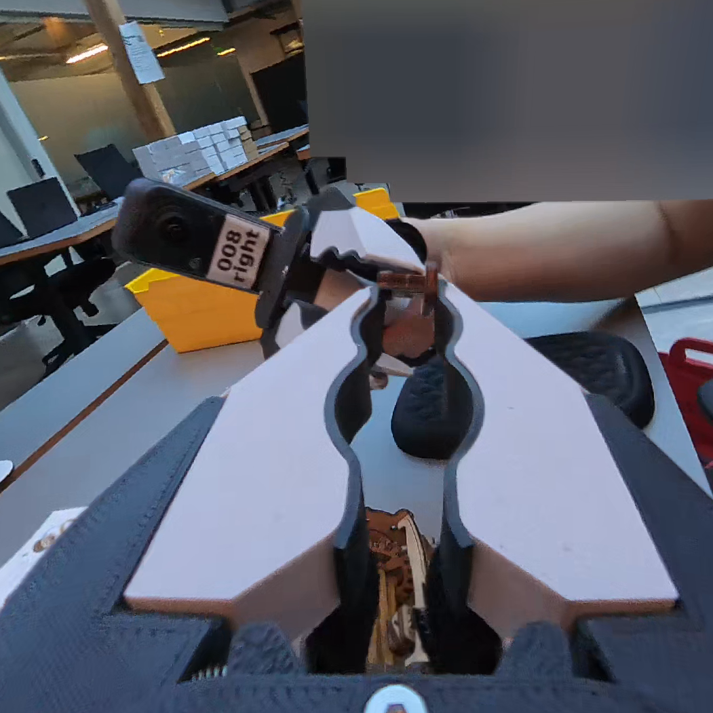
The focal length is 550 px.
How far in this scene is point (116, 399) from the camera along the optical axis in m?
0.65

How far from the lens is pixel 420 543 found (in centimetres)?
23.2

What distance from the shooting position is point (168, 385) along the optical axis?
2.099 ft

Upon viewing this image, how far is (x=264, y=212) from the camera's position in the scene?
4169mm

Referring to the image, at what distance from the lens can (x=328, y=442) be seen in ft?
0.29

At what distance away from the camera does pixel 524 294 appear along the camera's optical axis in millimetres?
423

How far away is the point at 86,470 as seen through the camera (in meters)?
0.52

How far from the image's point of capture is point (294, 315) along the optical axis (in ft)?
0.92

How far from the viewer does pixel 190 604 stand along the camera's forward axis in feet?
0.22

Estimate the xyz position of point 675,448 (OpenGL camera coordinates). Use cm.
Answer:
(18.9, -5.4, -30.7)

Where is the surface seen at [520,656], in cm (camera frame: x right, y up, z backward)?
(1.8, -3.2, -5.7)
